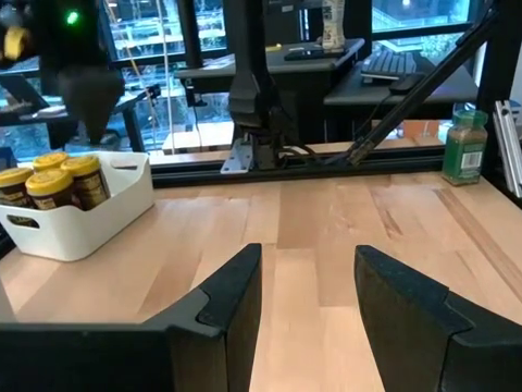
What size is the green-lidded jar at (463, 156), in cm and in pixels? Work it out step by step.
Actual size ≈ 11.0 cm
Edge pixels: (458, 184), (472, 110)
Size in the image = √((472 − 458)² + (184 − 110)²) = 75 px
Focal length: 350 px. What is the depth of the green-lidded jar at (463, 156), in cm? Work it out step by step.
Distance from the camera = focal length × actual size / size in the image = 350 × 11.0 / 75 = 51.3 cm
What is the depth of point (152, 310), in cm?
36.5
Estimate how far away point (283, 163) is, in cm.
63.3
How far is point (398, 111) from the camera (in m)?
0.549
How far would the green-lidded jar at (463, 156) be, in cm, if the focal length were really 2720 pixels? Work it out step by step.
Distance from the camera = focal length × actual size / size in the image = 2720 × 11.0 / 75 = 398.9 cm
